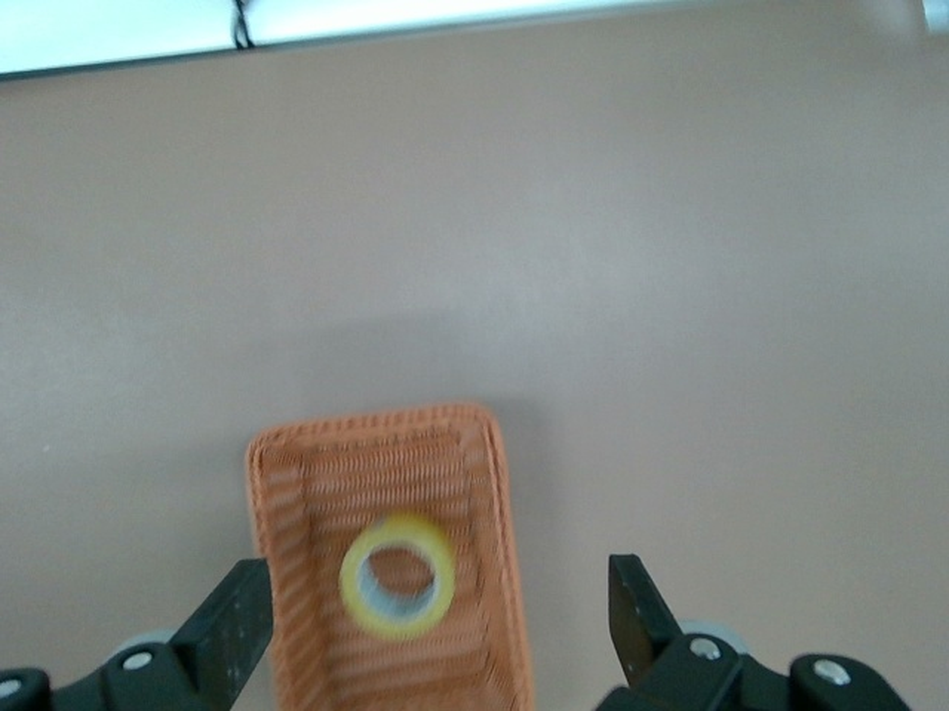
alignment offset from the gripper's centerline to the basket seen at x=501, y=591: right 3.7 centimeters, then down 21.2 centimeters
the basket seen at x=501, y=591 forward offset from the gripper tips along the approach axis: 36.9 centimeters
